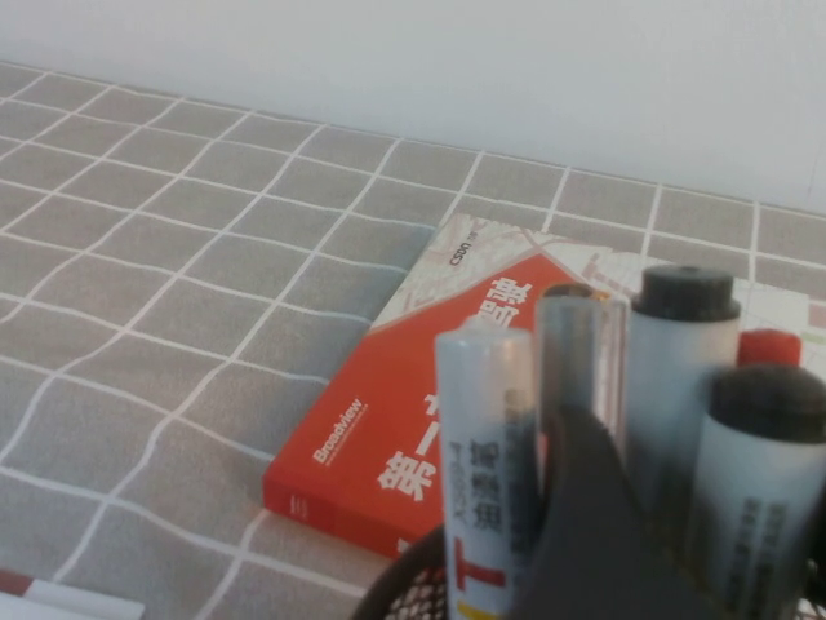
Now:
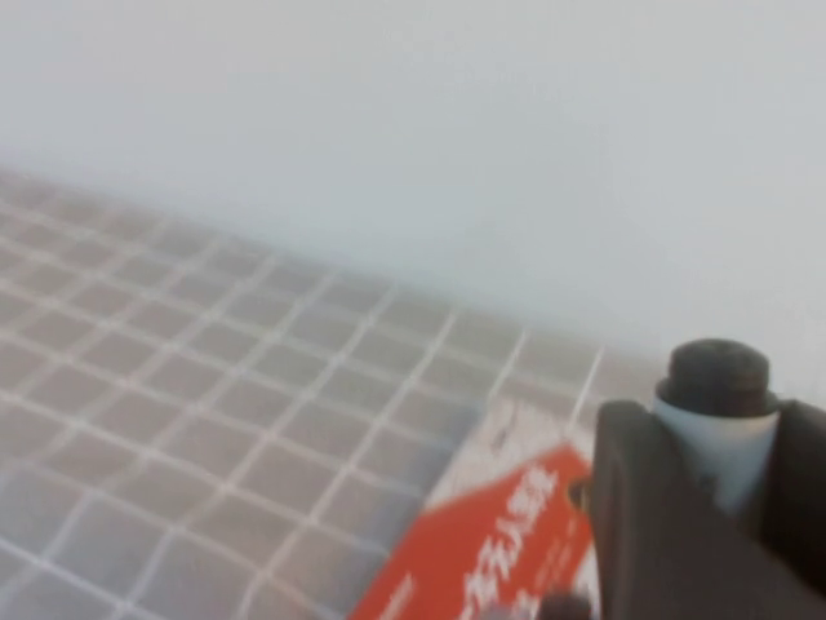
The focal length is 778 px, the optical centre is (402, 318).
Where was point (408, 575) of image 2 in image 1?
[355, 401]
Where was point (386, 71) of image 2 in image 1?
out of view
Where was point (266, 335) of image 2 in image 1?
[172, 177]
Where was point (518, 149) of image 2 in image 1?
out of view
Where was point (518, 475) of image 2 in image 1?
[484, 285]
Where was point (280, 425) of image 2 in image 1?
[191, 264]
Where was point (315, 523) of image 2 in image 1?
[237, 361]
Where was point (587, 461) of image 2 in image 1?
[565, 268]
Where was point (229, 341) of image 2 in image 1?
[126, 186]
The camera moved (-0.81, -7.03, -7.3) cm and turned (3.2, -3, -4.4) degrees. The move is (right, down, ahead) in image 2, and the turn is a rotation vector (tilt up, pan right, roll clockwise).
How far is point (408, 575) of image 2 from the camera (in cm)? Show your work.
Same point in image 1: (355, 401)
Lens distortion: small
With the camera's turn undone = (355, 401) rotated by (-3.2, 3, 4.4) degrees = (388, 443)
Disparity in y = 443 - 575 = -132 px
Pixels from centre = 443 - 318 = 125 px
Depth = (focal length * move down - pixels from centre * move ahead) / disparity = (778 * (-7.03) - 125 * (-7.3)) / (-132) = (-5469.34 - (-912.5)) / (-132) = -4556.84 / (-132) = 34.5 cm
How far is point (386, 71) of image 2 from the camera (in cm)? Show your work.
Same point in image 1: out of view, so can't triangulate
Estimated depth ≈ 46.6 cm
